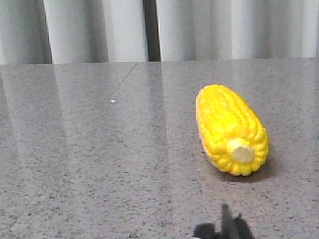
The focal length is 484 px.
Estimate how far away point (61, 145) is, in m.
0.450
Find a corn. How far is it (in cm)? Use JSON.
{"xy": [231, 127], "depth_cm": 36.2}
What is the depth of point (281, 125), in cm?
48.0
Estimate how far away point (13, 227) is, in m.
0.323
